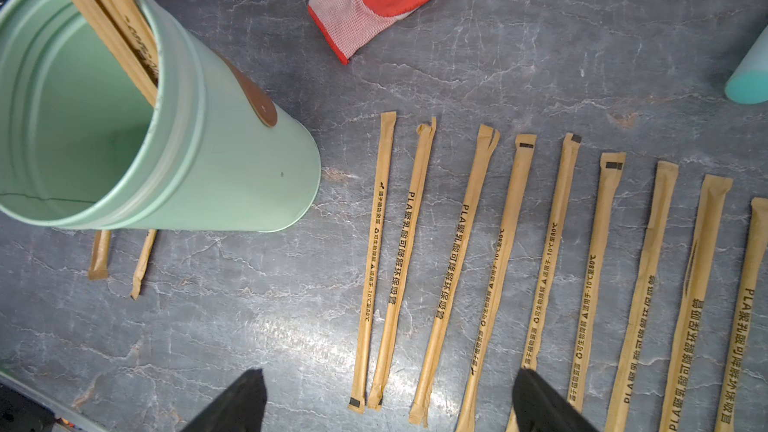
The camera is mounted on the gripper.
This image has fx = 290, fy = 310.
Measured along the approach axis, the fingertips are short of the pale mint-green storage container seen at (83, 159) by 0.090 meters.
Aligning the fingers with the pale mint-green storage container, as seen in the wrist camera, takes a vertical move of 0.047 meters up.
Horizontally, the pale mint-green storage container is offset from the gripper to the left.
